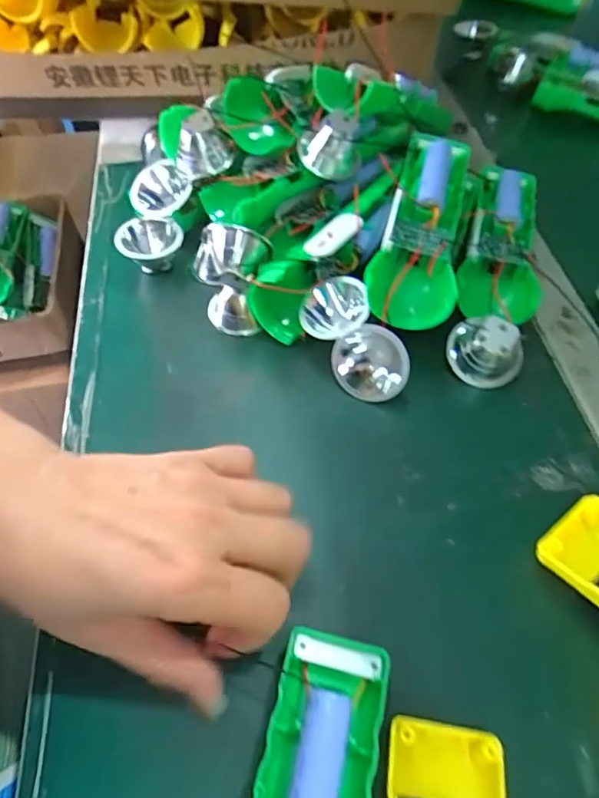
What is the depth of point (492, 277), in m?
0.341
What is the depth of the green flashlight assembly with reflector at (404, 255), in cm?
32.9
